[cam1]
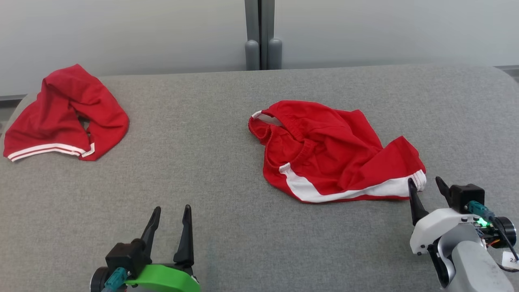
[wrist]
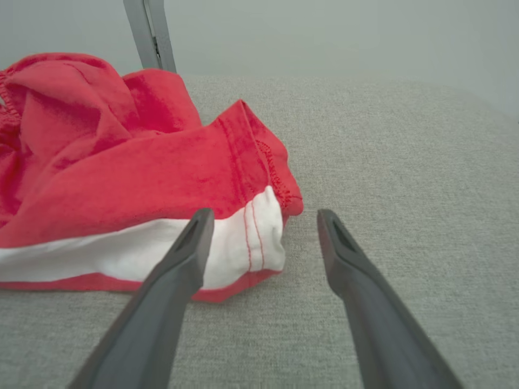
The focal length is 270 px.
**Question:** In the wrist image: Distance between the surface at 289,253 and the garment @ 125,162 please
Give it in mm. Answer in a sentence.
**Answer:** They're about 101 mm apart.

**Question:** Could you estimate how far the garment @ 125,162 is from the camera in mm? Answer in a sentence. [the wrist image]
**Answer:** That's 127 mm.

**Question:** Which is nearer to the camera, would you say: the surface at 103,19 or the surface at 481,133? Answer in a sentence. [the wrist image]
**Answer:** I'd say the surface at 481,133.

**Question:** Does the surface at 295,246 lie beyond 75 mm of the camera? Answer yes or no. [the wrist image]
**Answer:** yes

